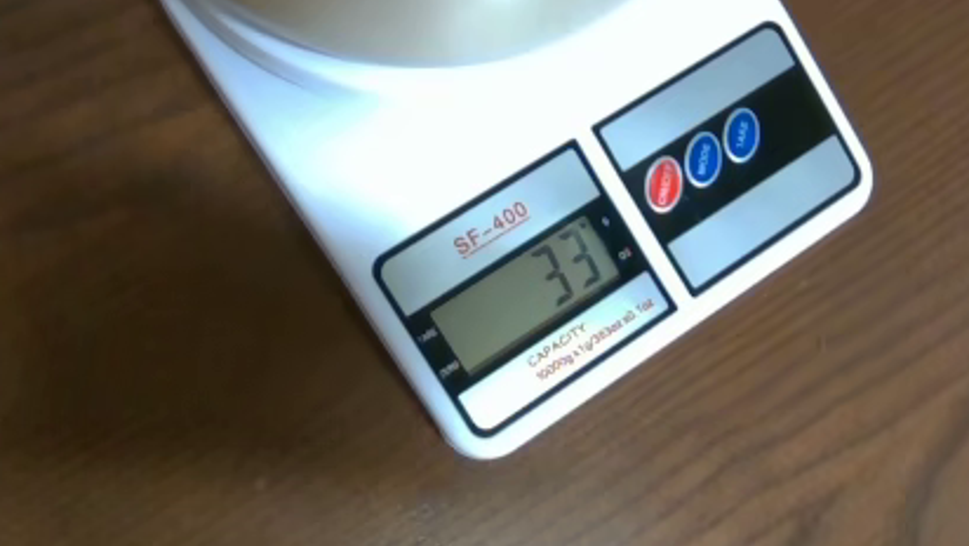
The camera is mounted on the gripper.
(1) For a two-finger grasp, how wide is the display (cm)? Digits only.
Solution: 2.0
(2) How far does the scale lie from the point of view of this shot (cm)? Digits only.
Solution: 20.8
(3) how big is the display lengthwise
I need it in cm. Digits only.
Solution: 5.1
